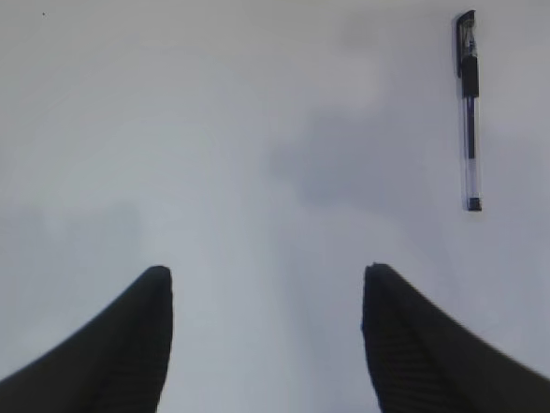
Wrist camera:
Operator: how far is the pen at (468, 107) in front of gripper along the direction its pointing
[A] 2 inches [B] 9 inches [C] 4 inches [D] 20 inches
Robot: B
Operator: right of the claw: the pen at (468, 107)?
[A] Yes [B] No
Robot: A
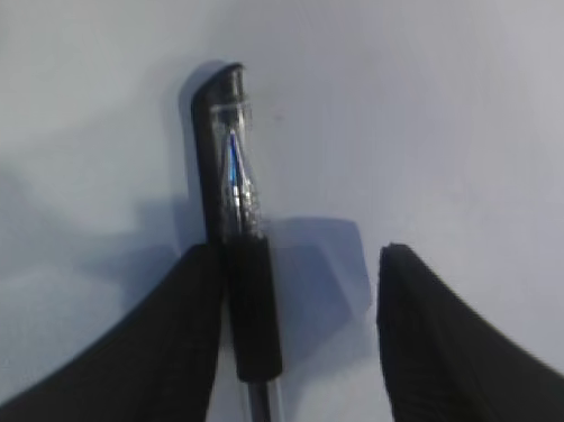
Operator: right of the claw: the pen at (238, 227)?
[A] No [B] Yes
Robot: A
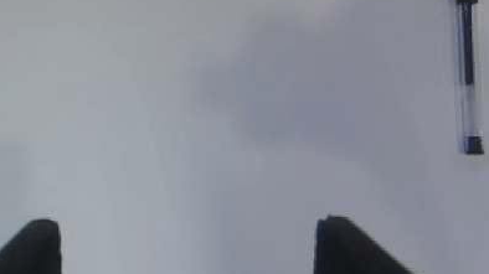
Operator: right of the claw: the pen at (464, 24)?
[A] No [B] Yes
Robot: B
